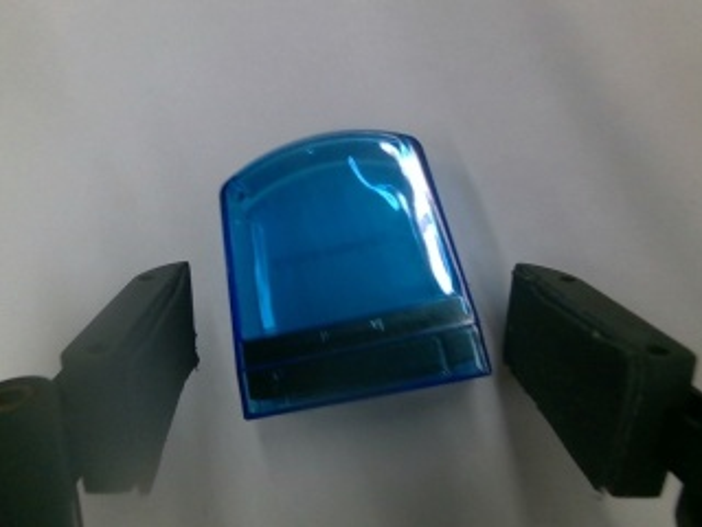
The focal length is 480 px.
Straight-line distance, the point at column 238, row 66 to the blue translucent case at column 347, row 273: 78 mm.
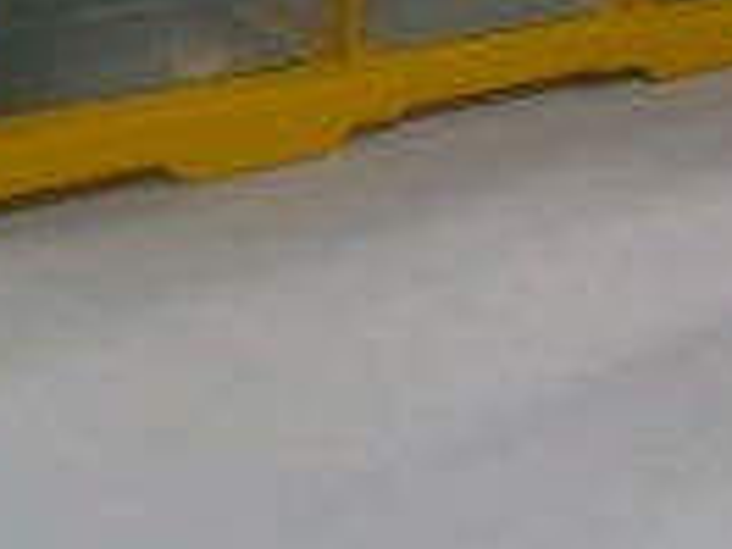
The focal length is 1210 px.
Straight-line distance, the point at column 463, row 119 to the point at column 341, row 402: 163 mm.
